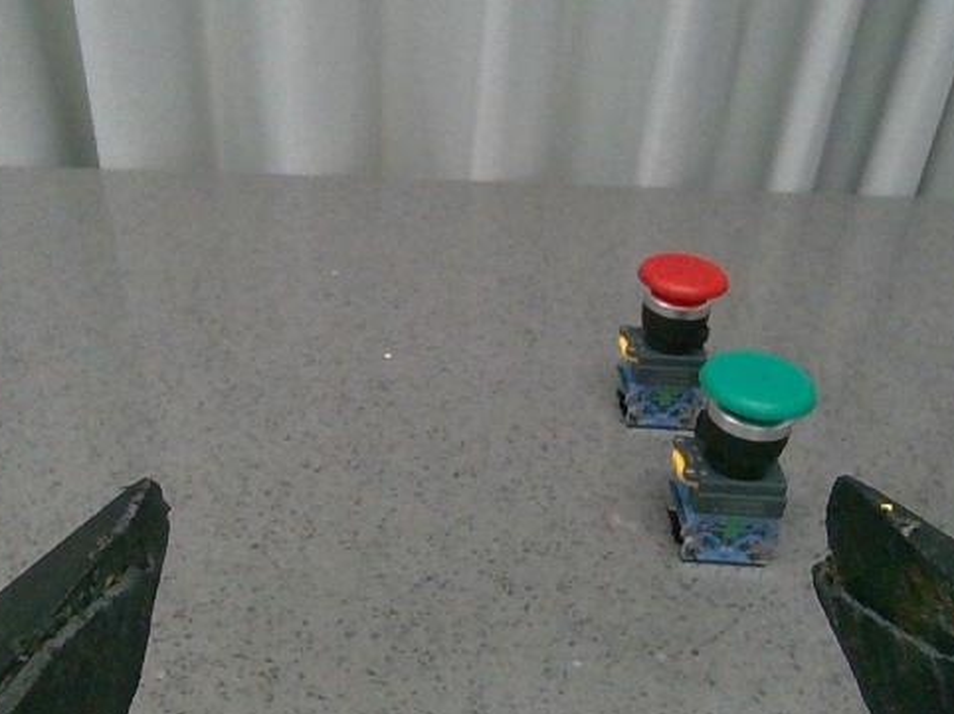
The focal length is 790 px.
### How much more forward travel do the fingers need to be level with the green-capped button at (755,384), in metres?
about 0.145 m

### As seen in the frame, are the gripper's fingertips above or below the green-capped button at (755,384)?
below

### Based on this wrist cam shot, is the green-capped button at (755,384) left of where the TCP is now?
no

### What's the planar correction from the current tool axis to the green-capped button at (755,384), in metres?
0.108 m right / 0.082 m down

